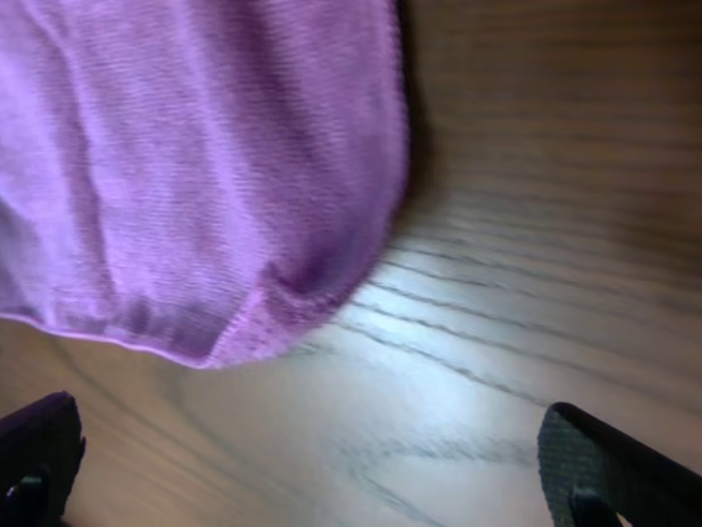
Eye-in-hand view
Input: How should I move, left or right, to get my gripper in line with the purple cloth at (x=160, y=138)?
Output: Left.
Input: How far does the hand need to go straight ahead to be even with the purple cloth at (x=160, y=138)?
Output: About 11.3 centimetres.
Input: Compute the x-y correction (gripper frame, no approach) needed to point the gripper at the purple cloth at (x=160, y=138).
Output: Left by 5.7 centimetres / up by 3.9 centimetres.
